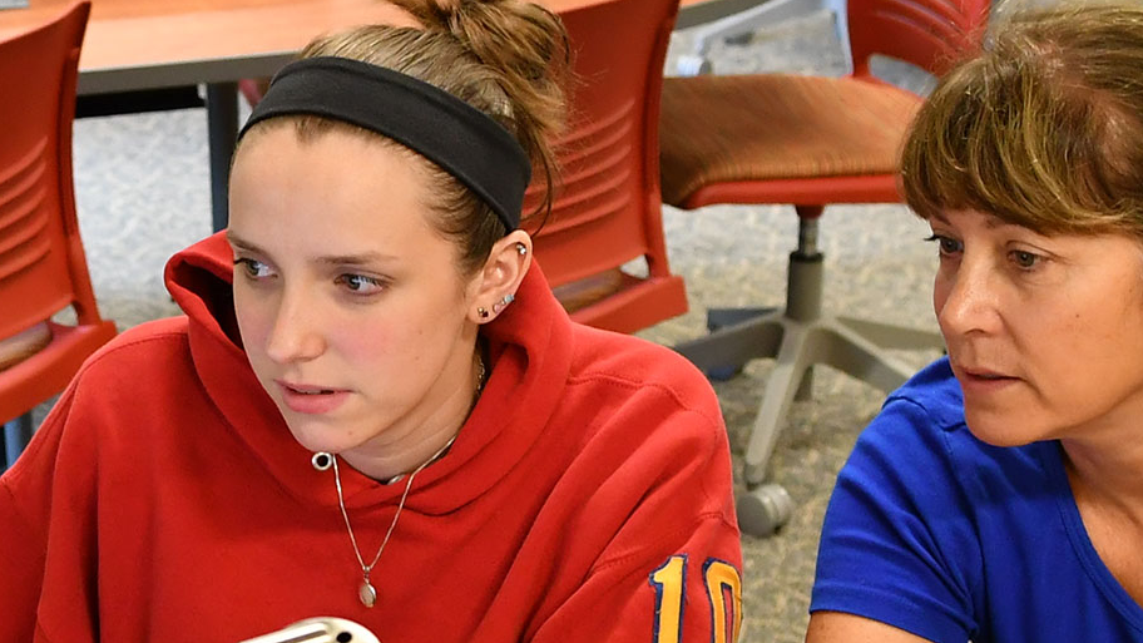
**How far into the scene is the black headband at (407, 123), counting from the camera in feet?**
6.2

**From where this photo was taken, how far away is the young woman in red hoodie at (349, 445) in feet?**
6.3

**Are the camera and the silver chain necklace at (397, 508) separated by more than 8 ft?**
no

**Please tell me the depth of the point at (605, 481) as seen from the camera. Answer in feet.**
6.5

